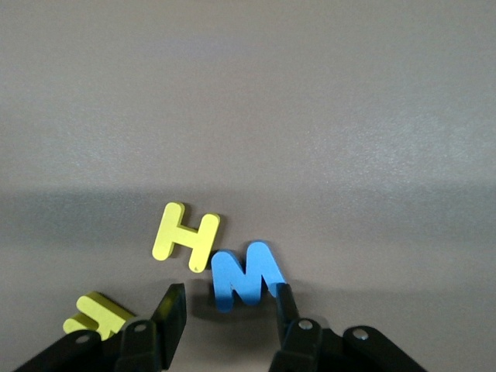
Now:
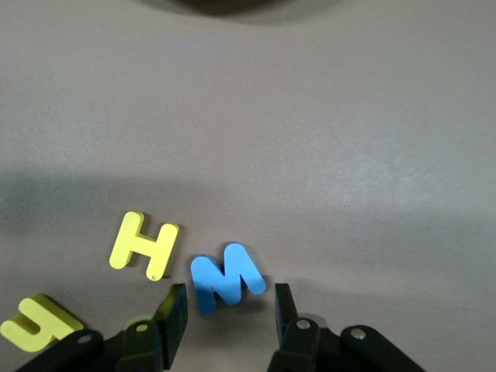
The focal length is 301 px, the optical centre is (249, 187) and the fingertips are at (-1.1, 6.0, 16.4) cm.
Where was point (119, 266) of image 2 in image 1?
[162, 258]
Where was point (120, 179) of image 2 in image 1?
[154, 170]
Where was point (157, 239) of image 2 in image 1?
[199, 229]
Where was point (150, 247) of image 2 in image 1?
[192, 238]
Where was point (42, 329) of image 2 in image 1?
[100, 325]
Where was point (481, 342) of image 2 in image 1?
out of view
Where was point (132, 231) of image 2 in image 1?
[174, 222]
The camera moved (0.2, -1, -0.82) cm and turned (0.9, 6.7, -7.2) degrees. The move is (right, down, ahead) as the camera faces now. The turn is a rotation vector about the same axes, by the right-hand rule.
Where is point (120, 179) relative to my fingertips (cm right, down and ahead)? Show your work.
In image 1: (154, 170)
Lens distortion: small
Corrected for the turn = (154, 170) rotated by (-0.9, -6.7, 7.2) degrees = (117, 160)
Parallax in y = 160 - 179 = -19 px
Pixels from centre = 160 - 187 = -27 px
Depth = (focal length · move down - pixels from centre · move ahead) / parallax = (301 · (-1) - (-27) · (-0.82)) / (-19) = (-301 - 22.14) / (-19) = -323.14 / (-19) = 17.0 cm
Right of the camera = (x - centre x) · depth / focal length = (120 - 249) · 17.0 / 301 = -7.3 cm
Down from the camera = (y - centre y) · depth / focal length = (179 - 187) · 17.0 / 301 = -0.5 cm
Offset = (right, down, depth) - fingertips = (-7.3, -0.5, 17.0) - (-1.1, 6.0, 16.4) = (-6.2, -6.5, 0.6) cm
If I closed now, would that point be between the fingertips? no
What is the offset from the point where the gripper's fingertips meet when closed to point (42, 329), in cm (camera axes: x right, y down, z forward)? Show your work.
In image 1: (100, 325)
Lens distortion: small
Corrected for the turn = (100, 325) rotated by (-0.9, -6.7, 7.2) degrees = (34, 317)
Parallax in y = 317 - 329 = -12 px
Pixels from centre = 317 - 187 = 130 px
Depth = (focal length · move down - pixels from centre · move ahead) / parallax = (301 · (-1) - 130 · (-0.82)) / (-12) = (-301 - (-106.6)) / (-12) = -194.4 / (-12) = 16.2 cm
Right of the camera ≈ -11.3 cm
Down from the camera ≈ 7.8 cm
Offset = (right, down, depth) - fingertips = (-11.3, 7.8, 16.2) - (-1.1, 6.0, 16.4) = (-10.2, 1.8, -0.2) cm
If I closed now, would that point be between the fingertips? no
